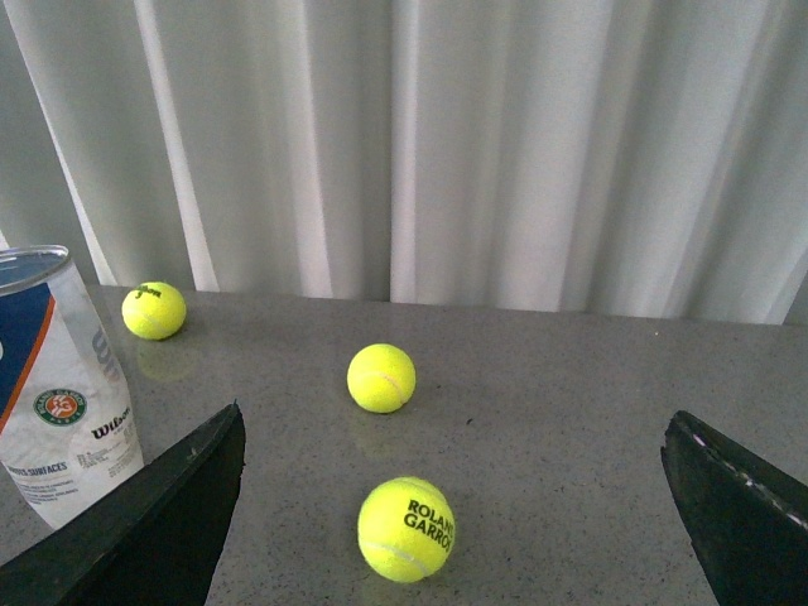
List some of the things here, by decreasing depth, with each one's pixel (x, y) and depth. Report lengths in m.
yellow tennis ball: [154, 309], 0.577 m
yellow tennis ball: [380, 376], 0.475 m
yellow tennis ball: [407, 529], 0.326 m
tennis ball can: [68, 437], 0.302 m

